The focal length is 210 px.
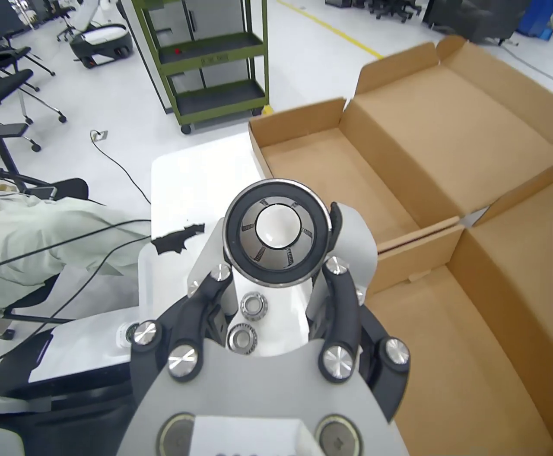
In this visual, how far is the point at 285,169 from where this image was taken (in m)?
0.41

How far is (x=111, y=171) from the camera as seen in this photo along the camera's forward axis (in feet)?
4.18

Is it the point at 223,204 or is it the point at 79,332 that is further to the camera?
the point at 79,332

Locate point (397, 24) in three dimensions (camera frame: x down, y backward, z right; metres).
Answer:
(-2.346, -2.268, 1.530)

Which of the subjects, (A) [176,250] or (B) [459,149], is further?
(B) [459,149]

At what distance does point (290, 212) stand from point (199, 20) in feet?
5.35

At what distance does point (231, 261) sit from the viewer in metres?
0.10

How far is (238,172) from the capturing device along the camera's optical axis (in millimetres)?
420

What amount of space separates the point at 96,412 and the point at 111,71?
2930 mm

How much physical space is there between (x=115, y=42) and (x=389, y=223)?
3.21 metres

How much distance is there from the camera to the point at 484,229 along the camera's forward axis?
23.2 cm

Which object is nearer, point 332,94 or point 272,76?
point 332,94

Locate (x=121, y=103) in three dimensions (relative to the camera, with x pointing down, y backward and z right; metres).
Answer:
(-0.996, -1.707, -1.285)

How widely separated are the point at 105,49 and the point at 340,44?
99.24 inches

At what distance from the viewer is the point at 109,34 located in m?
2.02

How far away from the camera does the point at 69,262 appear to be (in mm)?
449

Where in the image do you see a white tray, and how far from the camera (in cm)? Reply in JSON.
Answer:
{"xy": [201, 178], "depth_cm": 42.0}

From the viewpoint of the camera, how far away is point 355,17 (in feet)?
7.91

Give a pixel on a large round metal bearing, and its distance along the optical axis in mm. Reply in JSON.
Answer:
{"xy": [277, 233], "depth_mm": 104}
